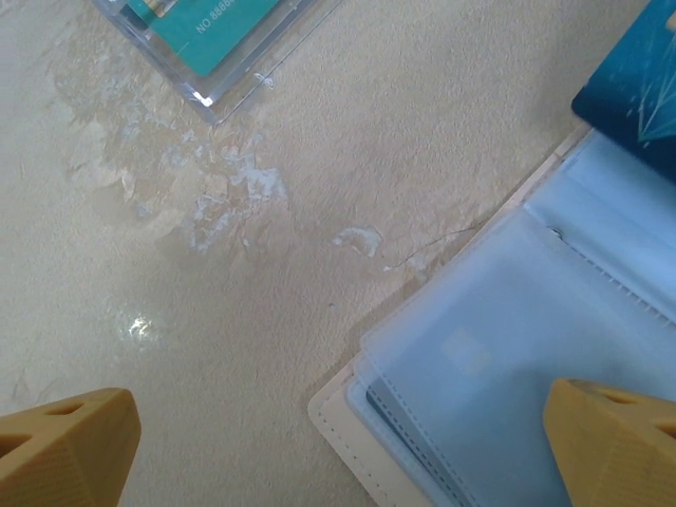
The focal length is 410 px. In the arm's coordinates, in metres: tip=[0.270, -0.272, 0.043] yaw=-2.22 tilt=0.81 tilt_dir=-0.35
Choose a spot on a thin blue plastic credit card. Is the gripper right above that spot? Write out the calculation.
Thin blue plastic credit card: pixel (634, 85)
Spot straight below the gripper: (361, 397)
Gap right in the image ≈ 0.073 m
Gap up in the image ≈ 0.072 m
Image right, in the arm's axes = (cos(yaw), sin(yaw)) = (cos(-2.22), sin(-2.22)) = (-0.605, -0.797)
Image up, in the arm's axes = (-sin(yaw), cos(yaw)) = (0.797, -0.605)
Move = gap right * image right + gap up * image up = 0.073 * (-0.605, -0.797) + 0.072 * (0.797, -0.605) = (0.013, -0.102) m
Goal = tip + move = (0.270, -0.272) + (0.013, -0.102) = (0.283, -0.374) m
Distance to move = sqrt(0.013^2 + (-0.102)^2) = 0.103 m
Lined up (within 0.02 m)? 0.103 >= 0.02, so no
